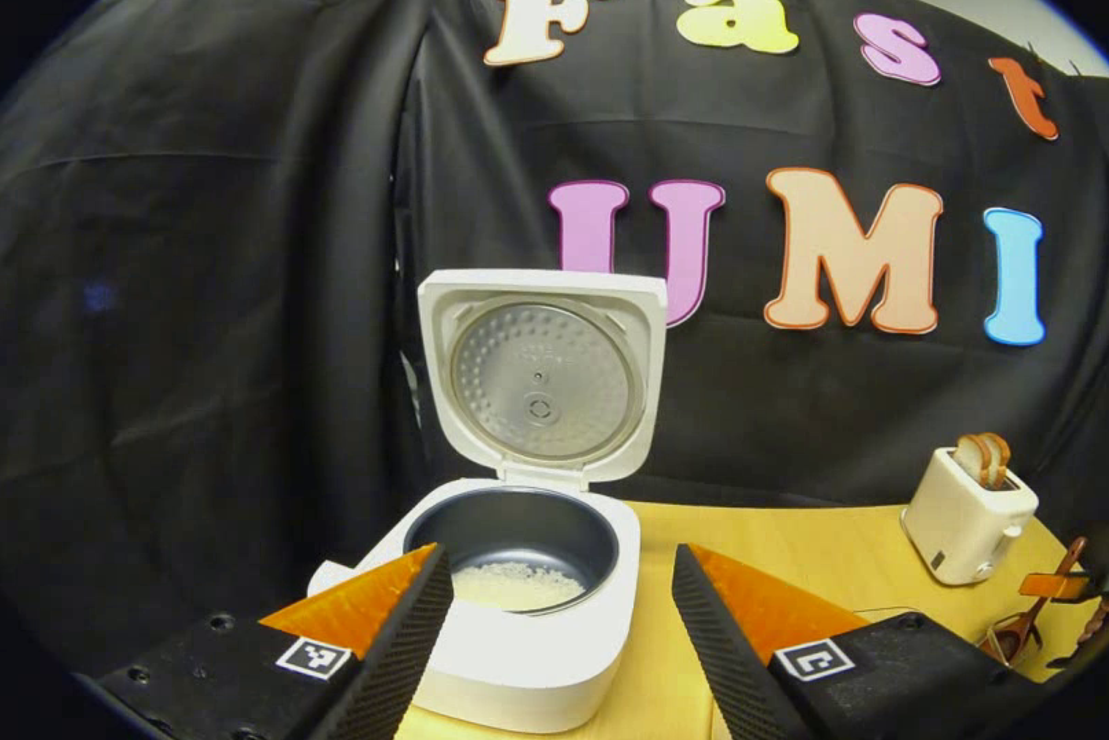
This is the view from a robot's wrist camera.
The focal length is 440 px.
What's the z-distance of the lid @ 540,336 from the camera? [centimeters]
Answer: Approx. 38.5 centimeters.
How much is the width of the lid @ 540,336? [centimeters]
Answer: Approx. 22.5 centimeters.
